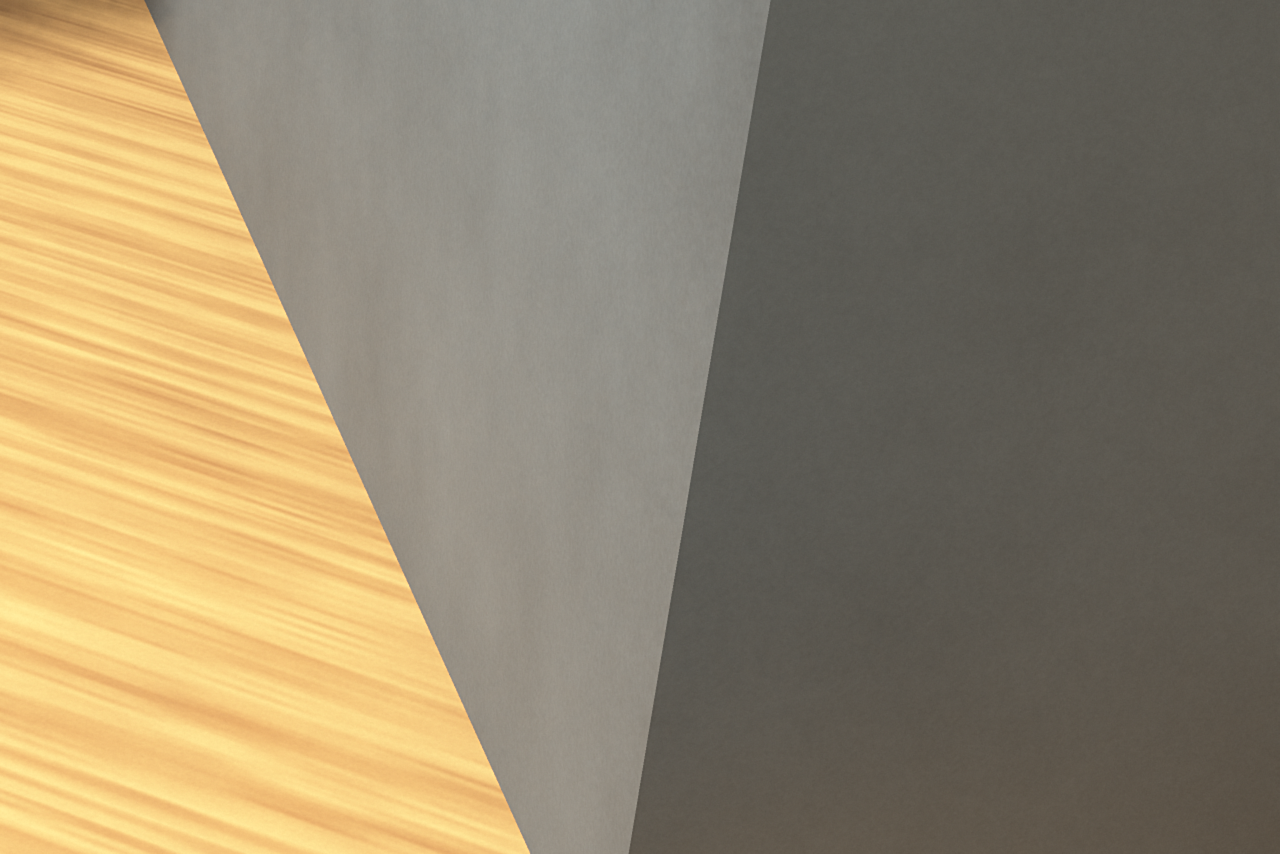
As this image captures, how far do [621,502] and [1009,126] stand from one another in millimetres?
73

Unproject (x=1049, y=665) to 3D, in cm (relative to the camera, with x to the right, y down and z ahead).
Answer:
(5.4, 3.1, 39.8)

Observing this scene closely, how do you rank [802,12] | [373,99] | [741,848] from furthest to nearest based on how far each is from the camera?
[373,99]
[741,848]
[802,12]

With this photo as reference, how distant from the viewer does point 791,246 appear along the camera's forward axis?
0.353 metres

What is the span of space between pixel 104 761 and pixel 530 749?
0.062 meters

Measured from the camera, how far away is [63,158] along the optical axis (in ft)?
2.027

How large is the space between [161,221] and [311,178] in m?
0.062

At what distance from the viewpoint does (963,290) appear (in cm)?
36.4

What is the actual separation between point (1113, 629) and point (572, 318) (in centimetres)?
8.3

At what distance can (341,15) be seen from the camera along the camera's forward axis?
0.522 metres

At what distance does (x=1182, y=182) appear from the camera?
0.366 meters

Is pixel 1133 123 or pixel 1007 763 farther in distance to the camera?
pixel 1007 763

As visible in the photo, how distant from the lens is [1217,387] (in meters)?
0.383

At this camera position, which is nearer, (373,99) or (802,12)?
(802,12)

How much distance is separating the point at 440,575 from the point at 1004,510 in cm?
12.0

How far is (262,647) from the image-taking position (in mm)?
470

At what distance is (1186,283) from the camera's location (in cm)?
37.3

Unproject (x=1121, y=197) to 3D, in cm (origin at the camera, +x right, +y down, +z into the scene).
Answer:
(5.8, -2.8, 36.4)

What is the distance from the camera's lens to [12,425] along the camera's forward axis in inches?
20.46

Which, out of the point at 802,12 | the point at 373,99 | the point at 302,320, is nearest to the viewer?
the point at 802,12

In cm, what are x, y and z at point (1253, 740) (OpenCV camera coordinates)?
(8.4, 4.3, 41.6)

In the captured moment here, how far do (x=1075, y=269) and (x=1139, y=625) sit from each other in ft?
0.187

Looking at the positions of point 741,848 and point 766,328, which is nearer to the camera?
point 766,328
